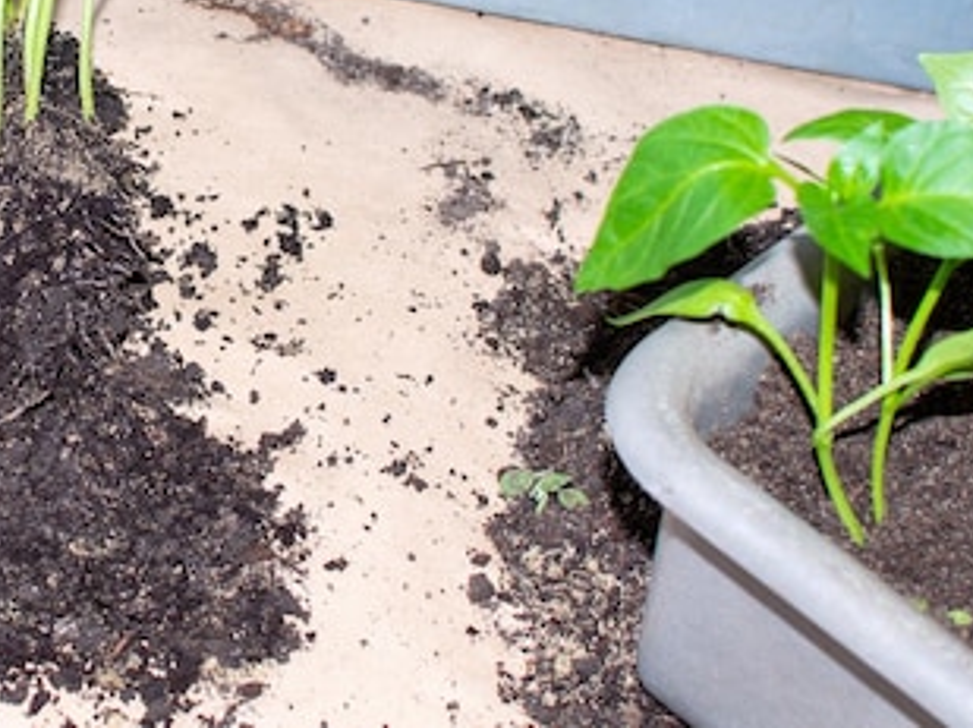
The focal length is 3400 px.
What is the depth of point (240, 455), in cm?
98.2
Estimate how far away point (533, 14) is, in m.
1.128
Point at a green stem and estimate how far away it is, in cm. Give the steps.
Position in the image: (829, 401)
Endpoints: (826, 260), (854, 543)
Size in pixels = sqrt((854 - 826)**2 + (543 - 260)**2) = 284 px
Real size ~ 7.2 cm
Depth = focal length * real size / size in pixels = 3400 * 7.2 / 284 = 86.2 cm
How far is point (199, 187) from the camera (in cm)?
106.2
